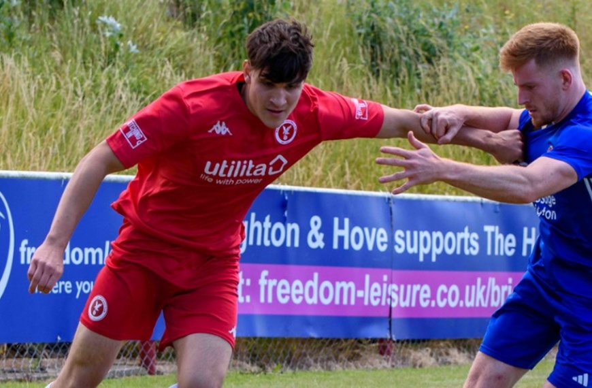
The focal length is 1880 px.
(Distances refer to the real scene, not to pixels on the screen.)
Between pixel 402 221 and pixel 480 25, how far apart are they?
56.5 feet

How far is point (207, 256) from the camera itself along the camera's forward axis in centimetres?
945

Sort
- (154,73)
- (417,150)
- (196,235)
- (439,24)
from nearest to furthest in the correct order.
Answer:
(417,150)
(196,235)
(154,73)
(439,24)

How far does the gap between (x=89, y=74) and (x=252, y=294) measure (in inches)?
266

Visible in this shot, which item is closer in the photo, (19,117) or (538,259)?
(538,259)

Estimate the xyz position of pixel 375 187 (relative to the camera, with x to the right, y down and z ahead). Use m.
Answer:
(0.91, -0.07, 21.44)

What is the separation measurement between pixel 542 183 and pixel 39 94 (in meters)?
13.1

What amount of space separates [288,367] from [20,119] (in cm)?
414

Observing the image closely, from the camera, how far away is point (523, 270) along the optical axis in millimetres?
19094

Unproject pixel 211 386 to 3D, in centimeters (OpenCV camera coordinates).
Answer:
(-38, 88, 862)

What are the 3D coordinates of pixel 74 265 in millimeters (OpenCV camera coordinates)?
(-1692, 548, 14391)

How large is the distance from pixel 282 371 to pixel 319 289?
865mm

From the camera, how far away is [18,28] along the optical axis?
909 inches

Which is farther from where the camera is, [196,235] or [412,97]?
[412,97]

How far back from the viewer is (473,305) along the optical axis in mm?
18484

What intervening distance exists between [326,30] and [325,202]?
12.2 metres

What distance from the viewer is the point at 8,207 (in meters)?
13.9

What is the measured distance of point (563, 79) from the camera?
8.80 meters

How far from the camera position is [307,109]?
31.4ft

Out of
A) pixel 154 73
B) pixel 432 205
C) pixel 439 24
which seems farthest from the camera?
pixel 439 24

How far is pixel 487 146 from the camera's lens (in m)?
9.98

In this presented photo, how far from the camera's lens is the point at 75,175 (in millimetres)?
8687

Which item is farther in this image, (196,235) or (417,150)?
(196,235)
